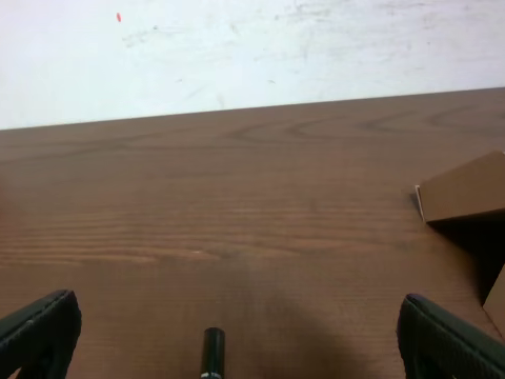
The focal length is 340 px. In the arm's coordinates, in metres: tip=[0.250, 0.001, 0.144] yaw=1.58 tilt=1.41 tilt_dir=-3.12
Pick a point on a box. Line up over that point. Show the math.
Box: pixel (481, 190)
Spot straight below the gripper: below the image
Offset right in the image ≈ 0.169 m
Offset up in the image ≈ 0.137 m
Image right, in the arm's axes = (cos(yaw), sin(yaw)) = (cos(1.58), sin(1.58)) = (-0.009, 1.000)
Image up, in the arm's axes = (-sin(yaw), cos(yaw)) = (-1.000, -0.009)
Move = offset right · image right + offset up · image up = 0.169 · (-0.009, 1.000) + 0.137 · (-1.000, -0.009) = (-0.139, 0.168) m
Goal = tip + move = (0.250, 0.001) + (-0.139, 0.168) = (0.111, 0.169) m
Length of the move = √((-0.139)² + 0.168²) = 0.218 m
Already lined up (within 0.02 m)? 0.218 ≥ 0.02, so no
